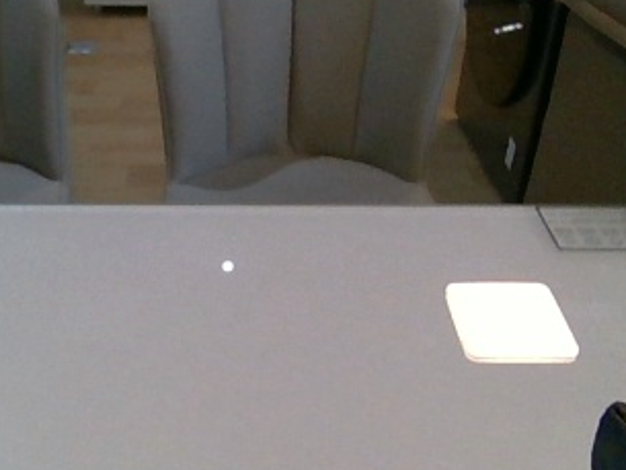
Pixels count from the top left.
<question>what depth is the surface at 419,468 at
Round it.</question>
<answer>I'd estimate 55 cm.</answer>
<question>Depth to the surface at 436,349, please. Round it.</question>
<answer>66 cm.</answer>
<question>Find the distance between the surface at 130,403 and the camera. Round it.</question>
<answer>Close to 58 cm.</answer>
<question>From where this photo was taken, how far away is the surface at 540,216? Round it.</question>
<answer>About 84 cm from the camera.</answer>
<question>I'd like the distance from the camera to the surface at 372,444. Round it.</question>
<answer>Maybe 57 cm.</answer>
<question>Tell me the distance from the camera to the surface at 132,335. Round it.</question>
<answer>Its depth is about 65 cm.</answer>
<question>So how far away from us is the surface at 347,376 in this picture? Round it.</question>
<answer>62 cm.</answer>
